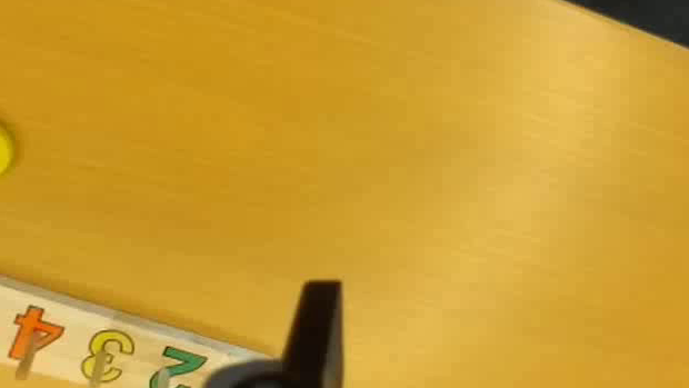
Work out whether the surface at (441, 378) or the surface at (472, 11) is the more distant one. surface at (441, 378)
Estimate how far from the lens the wooden number strip at (69, 341) is. (Unit: mm) 530
In this picture, how far from the camera is the surface at (181, 48)? (Unit: mm) 467
Straight-line distance, the surface at (441, 378) to the wooden number strip at (69, 341)? (Unit: mm) 256
Depth reading at the surface at (509, 125)? (Unit: mm) 511
